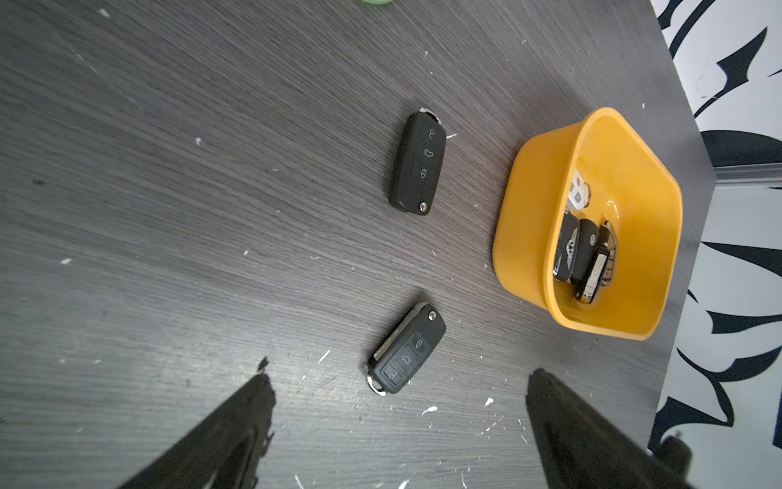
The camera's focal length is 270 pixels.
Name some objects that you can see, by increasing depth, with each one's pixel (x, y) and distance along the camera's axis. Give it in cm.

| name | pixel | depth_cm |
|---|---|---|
| black car key | [420, 153] | 18.7 |
| black car key | [402, 354] | 19.3 |
| black car key | [567, 242] | 26.9 |
| black car key | [588, 232] | 29.6 |
| black car key | [586, 291] | 30.3 |
| yellow plastic container | [631, 188] | 31.0 |
| black car key | [607, 237] | 32.9 |

